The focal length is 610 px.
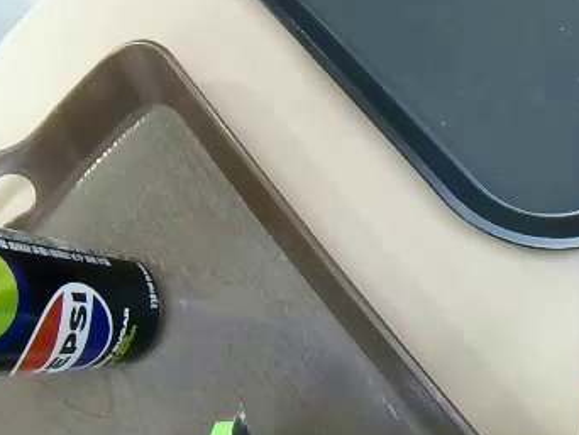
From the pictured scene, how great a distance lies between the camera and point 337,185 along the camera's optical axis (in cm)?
25.7

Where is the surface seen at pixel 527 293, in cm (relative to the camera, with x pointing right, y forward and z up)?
(9.2, 22.6, -3.0)

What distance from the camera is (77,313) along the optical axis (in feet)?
0.689

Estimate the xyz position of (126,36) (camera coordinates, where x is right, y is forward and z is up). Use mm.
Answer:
(-86, 302, 92)

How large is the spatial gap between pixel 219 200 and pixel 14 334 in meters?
0.115

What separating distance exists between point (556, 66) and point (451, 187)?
0.068 metres

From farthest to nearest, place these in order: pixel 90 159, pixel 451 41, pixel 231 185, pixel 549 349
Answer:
1. pixel 90 159
2. pixel 231 185
3. pixel 451 41
4. pixel 549 349

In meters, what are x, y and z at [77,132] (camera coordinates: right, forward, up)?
(-0.106, 0.290, 0.041)

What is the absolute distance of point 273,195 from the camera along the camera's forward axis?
260 mm

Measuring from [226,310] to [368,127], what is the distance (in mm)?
99

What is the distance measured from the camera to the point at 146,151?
287mm

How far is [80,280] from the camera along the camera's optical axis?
0.215 meters

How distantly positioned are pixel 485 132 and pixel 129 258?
16.8 centimetres

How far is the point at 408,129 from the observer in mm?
248

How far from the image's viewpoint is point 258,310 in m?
0.258

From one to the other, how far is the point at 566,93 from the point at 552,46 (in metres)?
0.022

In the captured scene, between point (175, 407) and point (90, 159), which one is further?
point (90, 159)

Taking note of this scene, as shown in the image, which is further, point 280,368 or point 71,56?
point 71,56

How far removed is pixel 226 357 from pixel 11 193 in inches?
5.98

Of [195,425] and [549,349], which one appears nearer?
[549,349]

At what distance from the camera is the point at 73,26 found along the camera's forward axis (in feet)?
1.034

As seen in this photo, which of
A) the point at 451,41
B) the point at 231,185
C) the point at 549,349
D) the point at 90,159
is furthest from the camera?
the point at 90,159

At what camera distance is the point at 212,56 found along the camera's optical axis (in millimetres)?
284
